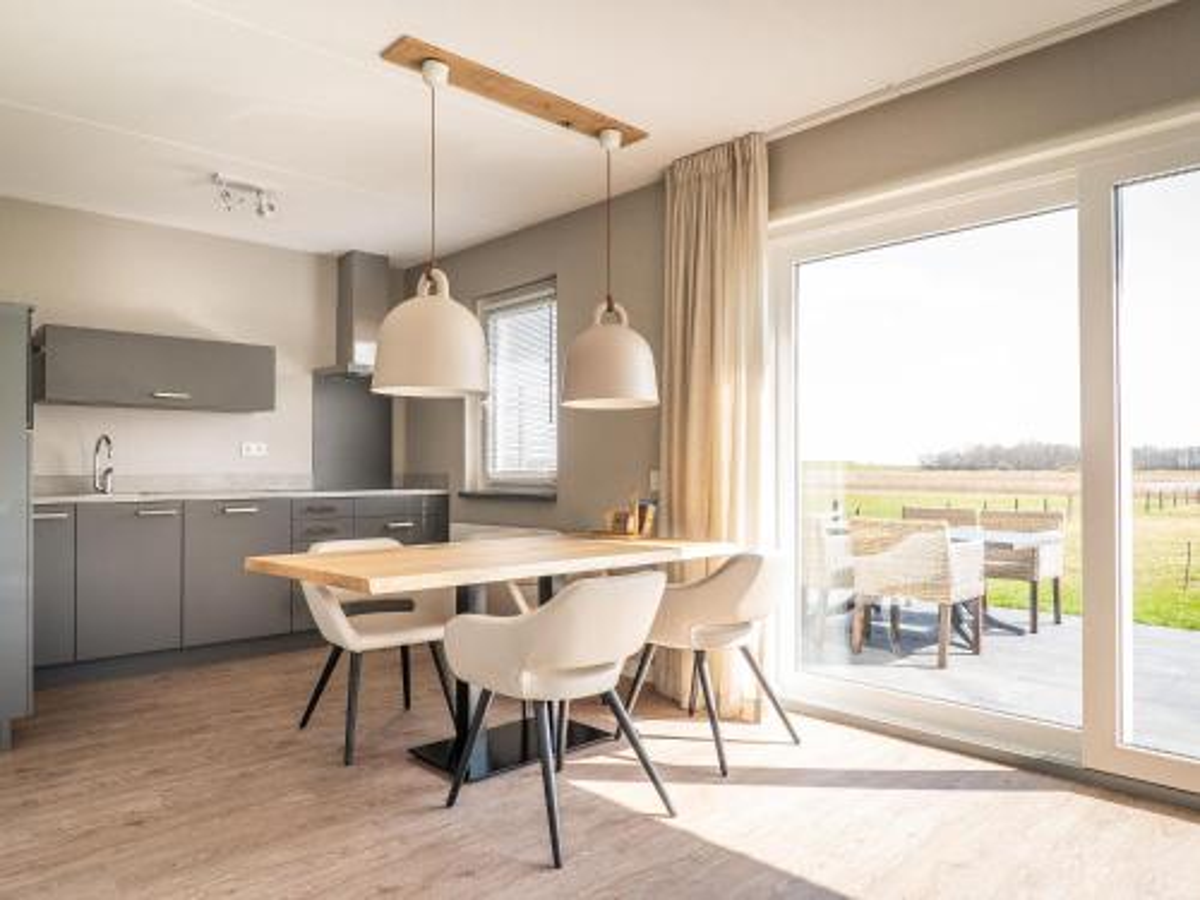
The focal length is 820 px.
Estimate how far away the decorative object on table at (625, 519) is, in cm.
380.7
